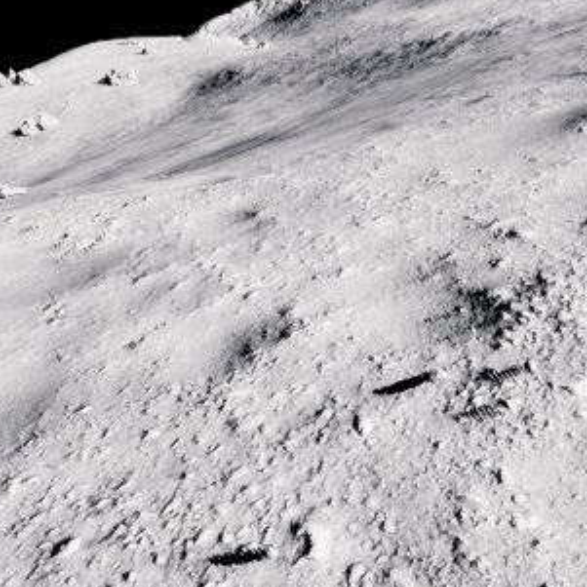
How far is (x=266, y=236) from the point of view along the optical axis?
459 centimetres

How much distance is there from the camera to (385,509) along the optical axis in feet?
5.87

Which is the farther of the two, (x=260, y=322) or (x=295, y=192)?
(x=295, y=192)

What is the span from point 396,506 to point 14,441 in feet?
6.01

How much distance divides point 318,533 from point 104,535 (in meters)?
0.76

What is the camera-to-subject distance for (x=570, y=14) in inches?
1489

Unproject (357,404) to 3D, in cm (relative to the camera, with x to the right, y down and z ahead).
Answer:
(24, 43, 235)

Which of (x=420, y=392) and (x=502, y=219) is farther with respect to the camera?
(x=502, y=219)

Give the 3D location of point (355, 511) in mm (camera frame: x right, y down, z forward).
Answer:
(190, 667, 1810)

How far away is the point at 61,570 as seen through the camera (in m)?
1.87

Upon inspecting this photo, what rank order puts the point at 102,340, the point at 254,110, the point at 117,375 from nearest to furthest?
the point at 117,375, the point at 102,340, the point at 254,110

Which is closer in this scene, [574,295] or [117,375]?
[574,295]

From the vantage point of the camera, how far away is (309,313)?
10.6ft

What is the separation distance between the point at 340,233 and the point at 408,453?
2.42 meters

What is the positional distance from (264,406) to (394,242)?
1.69 meters

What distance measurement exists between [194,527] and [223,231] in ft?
10.9

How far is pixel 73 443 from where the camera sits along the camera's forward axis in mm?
2585

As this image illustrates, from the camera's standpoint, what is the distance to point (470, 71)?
44.3 ft

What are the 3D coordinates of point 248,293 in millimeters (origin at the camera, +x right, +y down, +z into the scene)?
(-263, 25, 3677)

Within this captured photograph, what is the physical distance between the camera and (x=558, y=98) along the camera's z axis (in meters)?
6.49

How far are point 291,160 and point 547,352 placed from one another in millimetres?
5135

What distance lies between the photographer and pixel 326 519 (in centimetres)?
181

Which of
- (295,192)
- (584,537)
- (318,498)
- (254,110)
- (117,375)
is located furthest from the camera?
(254,110)
